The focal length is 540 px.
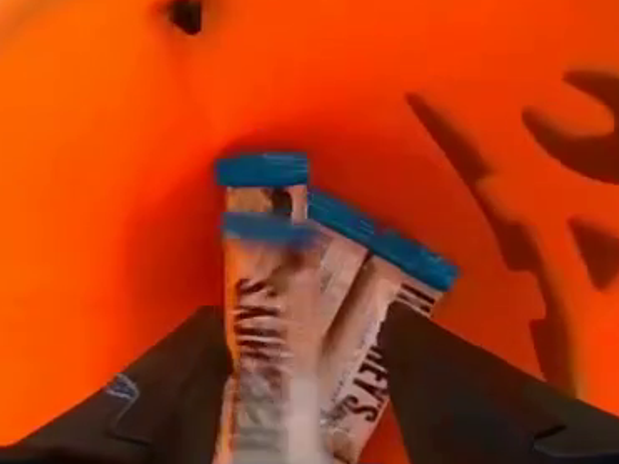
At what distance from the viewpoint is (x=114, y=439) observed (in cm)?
5.6

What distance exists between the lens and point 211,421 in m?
0.089

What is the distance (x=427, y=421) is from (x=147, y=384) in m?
0.045

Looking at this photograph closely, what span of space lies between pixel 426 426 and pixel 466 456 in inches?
0.47

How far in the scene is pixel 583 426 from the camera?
0.064 meters

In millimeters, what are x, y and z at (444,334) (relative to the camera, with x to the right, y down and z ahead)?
(22, 17, 91)

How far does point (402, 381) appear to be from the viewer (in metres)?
0.096

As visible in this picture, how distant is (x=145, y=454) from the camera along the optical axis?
5.4cm

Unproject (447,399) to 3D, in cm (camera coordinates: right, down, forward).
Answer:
(2.0, 2.4, 8.0)

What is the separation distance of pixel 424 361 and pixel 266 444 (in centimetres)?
3.5

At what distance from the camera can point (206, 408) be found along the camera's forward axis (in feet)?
0.266

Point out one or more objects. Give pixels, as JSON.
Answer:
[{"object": "bar", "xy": [271, 346]}]

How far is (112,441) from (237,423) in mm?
46

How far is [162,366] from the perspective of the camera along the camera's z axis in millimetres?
75

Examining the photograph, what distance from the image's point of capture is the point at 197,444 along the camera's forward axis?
0.076m
